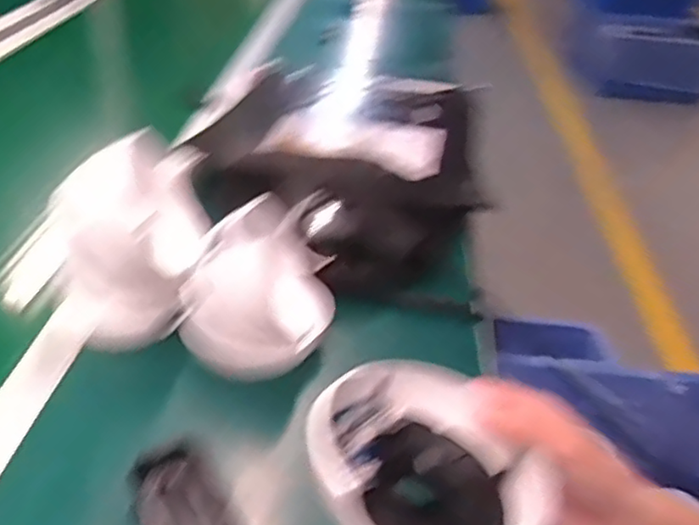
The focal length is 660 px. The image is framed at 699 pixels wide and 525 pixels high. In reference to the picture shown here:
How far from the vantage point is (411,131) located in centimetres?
98.8

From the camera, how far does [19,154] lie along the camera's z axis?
1.697 metres

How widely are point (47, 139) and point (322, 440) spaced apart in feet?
5.503

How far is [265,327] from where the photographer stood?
51.1 cm

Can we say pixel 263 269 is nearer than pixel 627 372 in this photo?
Yes

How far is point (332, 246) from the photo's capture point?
24.84 inches

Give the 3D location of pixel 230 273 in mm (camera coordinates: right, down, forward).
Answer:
(-93, 9, 507)

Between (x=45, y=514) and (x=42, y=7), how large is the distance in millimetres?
1361

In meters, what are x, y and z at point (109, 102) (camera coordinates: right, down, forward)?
(-0.640, -0.428, 1.729)

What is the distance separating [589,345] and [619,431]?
0.541 m

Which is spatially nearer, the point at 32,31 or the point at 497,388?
the point at 497,388

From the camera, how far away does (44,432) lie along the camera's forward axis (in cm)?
48.8

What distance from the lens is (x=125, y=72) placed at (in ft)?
5.531

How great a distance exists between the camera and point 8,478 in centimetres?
46.8

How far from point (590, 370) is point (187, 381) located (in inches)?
21.32

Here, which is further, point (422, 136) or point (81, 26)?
point (81, 26)

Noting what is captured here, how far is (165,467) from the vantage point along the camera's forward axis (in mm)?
432

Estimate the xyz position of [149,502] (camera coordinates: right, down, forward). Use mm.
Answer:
(-128, 154, 411)

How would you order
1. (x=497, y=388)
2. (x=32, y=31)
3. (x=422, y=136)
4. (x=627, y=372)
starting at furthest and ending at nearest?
(x=32, y=31), (x=422, y=136), (x=627, y=372), (x=497, y=388)

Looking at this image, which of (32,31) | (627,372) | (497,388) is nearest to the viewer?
(497,388)

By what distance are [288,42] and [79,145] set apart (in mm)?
793

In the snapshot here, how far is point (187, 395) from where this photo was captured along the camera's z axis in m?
0.529

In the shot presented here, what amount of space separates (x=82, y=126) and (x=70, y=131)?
4.3 centimetres
